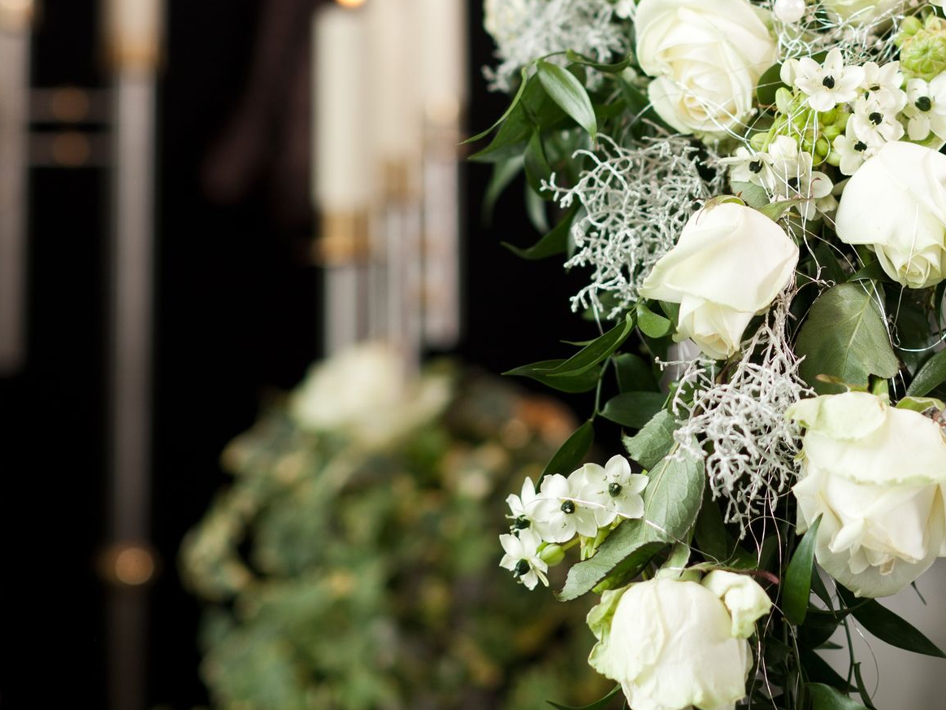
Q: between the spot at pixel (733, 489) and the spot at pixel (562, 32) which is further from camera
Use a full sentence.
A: Of the spot at pixel (733, 489) and the spot at pixel (562, 32), the one with the larger depth is the spot at pixel (562, 32).
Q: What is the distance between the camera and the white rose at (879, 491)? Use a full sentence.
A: Along the camera's viewing axis, the white rose at (879, 491) is 91.5 cm out.
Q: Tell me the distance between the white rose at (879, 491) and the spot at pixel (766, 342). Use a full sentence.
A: distance from the white rose at (879, 491) to the spot at pixel (766, 342) is roughly 9.0 cm
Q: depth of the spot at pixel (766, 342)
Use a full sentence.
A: From the lens, the spot at pixel (766, 342) is about 97.6 cm away.
